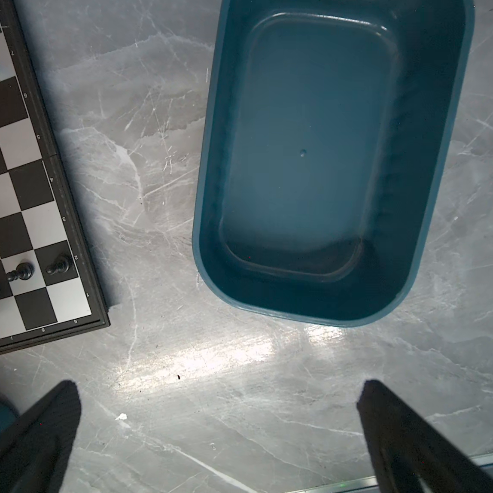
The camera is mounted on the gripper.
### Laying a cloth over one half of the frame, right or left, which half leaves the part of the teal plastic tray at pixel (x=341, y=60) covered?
right

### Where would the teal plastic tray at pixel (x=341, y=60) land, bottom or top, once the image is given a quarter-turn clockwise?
bottom

